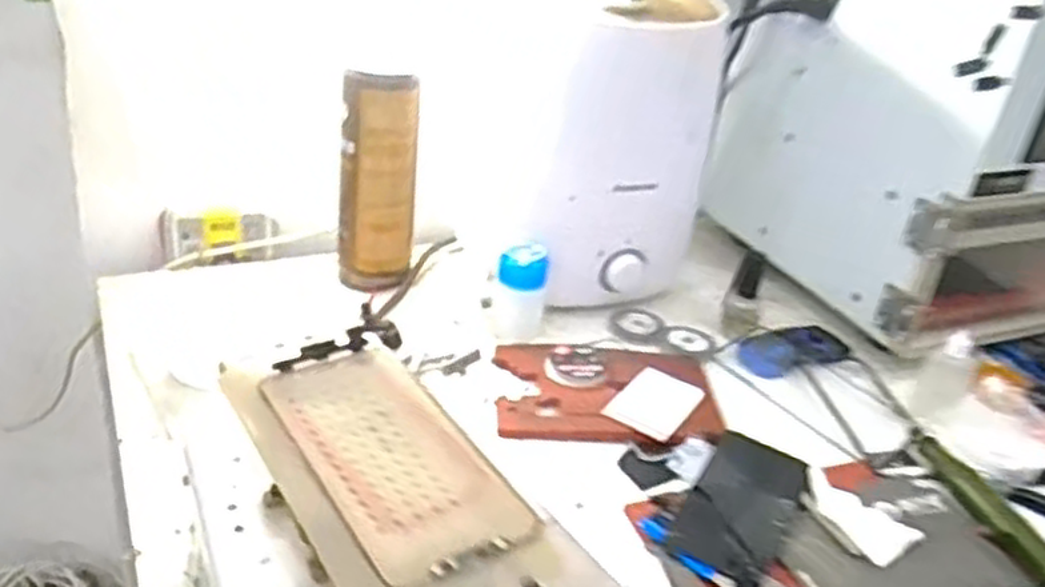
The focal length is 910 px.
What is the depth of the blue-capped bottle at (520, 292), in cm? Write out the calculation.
Endpoints: (526, 241), (514, 342)
True size ≈ 8.4 cm
Size in pixels = √((526 − 514)² + (342 − 241)²) = 102 px
Depth = focal length × true size ÷ size in pixels = 910 × 8.4 ÷ 102 = 74.9 cm
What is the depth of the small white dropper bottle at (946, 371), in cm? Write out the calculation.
Endpoints: (975, 342), (910, 413)
True size ≈ 7.3 cm
Size in pixels = √((975 − 910)² + (413 − 342)²) = 96 px
Depth = focal length × true size ÷ size in pixels = 910 × 7.3 ÷ 96 = 69.2 cm
